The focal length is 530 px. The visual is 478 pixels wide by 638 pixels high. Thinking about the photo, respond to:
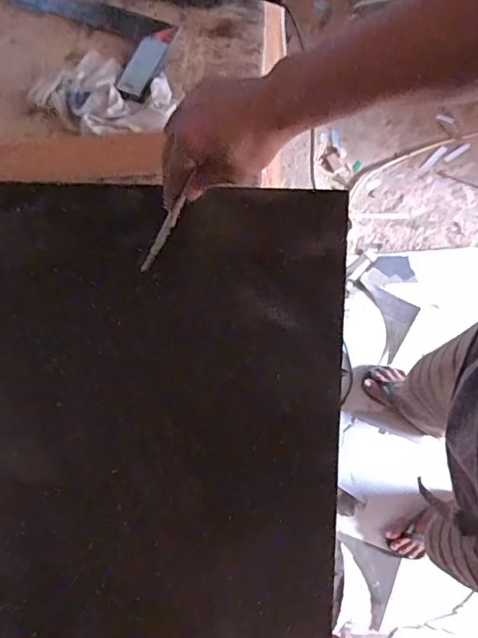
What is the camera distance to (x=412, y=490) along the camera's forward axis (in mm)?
1243

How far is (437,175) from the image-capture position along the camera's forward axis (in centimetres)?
146.7

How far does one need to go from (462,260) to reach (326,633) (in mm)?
1115

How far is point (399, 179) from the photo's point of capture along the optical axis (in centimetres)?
148.6

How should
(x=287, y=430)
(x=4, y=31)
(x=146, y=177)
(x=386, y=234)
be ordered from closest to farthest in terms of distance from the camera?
1. (x=287, y=430)
2. (x=146, y=177)
3. (x=4, y=31)
4. (x=386, y=234)

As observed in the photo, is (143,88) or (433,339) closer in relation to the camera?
(143,88)

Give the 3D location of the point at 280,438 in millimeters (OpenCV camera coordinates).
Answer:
(48, 131, 562)

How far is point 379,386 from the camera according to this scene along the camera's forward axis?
1.308 metres

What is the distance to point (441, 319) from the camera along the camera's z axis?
51.59 inches

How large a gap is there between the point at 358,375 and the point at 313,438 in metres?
0.802

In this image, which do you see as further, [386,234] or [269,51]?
[386,234]

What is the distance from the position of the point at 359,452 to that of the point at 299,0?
1267mm

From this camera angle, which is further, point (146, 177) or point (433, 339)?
point (433, 339)

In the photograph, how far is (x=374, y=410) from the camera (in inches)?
51.20

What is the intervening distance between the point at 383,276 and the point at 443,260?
16.8 cm

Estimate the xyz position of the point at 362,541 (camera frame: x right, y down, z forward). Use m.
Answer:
(0.307, 0.546, 1.224)

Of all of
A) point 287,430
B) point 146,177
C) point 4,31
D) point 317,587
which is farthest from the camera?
point 4,31

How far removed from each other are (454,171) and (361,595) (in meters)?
1.155

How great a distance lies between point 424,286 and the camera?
135.4 centimetres

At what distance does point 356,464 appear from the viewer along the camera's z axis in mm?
1277

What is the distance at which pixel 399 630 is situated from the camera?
1.154 meters

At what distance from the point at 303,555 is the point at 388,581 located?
834mm

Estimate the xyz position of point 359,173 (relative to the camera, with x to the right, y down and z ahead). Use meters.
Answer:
(0.358, -0.417, 1.517)
